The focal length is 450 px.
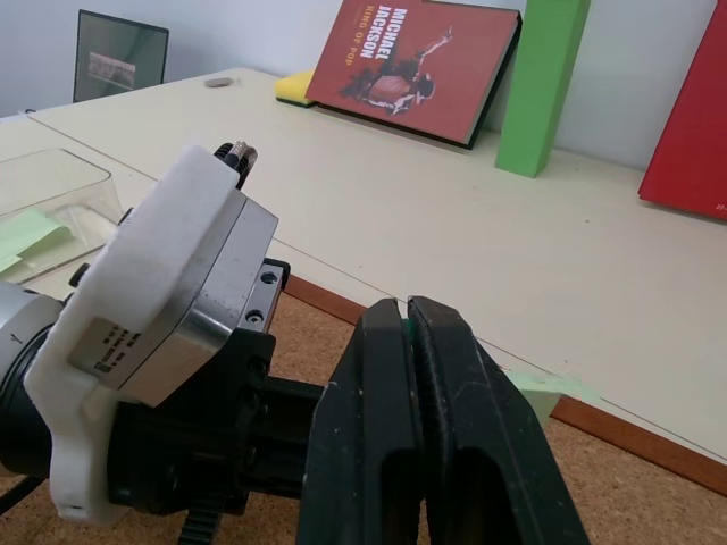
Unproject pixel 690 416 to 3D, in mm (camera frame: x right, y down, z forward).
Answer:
(197, 84, 256)

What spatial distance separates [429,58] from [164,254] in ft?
2.034

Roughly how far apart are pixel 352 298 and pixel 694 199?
0.387 m

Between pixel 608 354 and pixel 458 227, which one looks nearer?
pixel 608 354

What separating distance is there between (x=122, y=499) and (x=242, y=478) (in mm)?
34

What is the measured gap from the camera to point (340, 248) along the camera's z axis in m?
0.392

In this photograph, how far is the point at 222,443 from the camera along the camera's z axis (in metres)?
0.121

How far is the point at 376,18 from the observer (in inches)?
26.26

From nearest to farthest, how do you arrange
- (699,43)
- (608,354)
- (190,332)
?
(190,332), (608,354), (699,43)

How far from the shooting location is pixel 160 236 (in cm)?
9.0

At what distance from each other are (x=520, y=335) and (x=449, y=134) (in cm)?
35.9

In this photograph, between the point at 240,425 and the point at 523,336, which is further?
the point at 523,336

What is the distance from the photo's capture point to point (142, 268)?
0.282ft

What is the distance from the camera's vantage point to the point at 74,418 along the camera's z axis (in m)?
0.104

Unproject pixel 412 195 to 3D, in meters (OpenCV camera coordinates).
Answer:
(0.062, -0.084, 0.480)

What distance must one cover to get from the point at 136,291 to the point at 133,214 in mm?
16

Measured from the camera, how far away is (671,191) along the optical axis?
46.3cm

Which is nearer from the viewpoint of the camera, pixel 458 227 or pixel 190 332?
pixel 190 332

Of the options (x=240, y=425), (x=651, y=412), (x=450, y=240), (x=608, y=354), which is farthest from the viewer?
(x=450, y=240)

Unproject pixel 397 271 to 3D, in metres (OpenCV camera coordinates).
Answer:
(0.034, -0.001, 0.365)

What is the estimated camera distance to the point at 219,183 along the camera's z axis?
106 mm

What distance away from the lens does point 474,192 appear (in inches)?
19.37
